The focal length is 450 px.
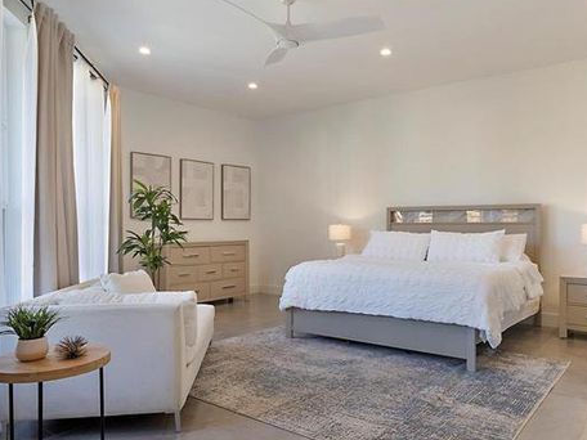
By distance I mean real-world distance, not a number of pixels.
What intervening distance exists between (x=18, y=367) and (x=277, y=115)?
21.3ft

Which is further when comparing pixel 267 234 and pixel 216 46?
pixel 267 234

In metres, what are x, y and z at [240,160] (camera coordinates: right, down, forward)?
(-0.89, -1.04, 8.11)

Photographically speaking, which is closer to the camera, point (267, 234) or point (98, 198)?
point (98, 198)

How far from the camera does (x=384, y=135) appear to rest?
678cm

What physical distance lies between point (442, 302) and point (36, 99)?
3.60m

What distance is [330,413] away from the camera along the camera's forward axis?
290 centimetres

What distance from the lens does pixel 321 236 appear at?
752cm

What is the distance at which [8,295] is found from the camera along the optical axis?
325cm

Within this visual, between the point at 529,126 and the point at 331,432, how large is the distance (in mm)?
4555

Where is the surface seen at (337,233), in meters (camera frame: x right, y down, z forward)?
(0.69, 0.21, 6.65)

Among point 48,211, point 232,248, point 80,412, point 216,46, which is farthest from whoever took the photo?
point 232,248

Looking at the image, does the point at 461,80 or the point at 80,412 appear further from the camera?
the point at 461,80

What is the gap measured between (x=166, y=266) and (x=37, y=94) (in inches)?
131

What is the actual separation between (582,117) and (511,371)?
322 centimetres

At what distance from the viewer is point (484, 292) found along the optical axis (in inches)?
143

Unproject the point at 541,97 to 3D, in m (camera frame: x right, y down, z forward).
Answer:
(3.03, -1.49, 5.31)

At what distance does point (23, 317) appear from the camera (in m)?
2.15

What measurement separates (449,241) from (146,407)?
3776mm

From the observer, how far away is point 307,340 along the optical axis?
188 inches

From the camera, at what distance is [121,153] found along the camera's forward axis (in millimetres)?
6307

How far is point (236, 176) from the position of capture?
26.3 ft

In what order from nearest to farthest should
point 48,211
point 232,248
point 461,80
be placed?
point 48,211 < point 461,80 < point 232,248
